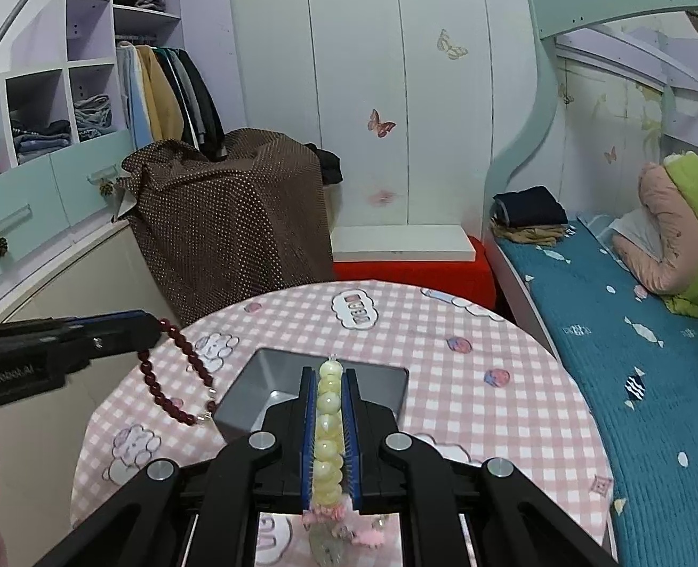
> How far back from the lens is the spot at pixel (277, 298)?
Approx. 0.50 meters
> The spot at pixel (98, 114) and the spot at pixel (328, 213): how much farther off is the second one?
Approx. 0.80 meters
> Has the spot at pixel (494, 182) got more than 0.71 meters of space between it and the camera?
Yes
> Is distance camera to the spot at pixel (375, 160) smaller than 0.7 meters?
No
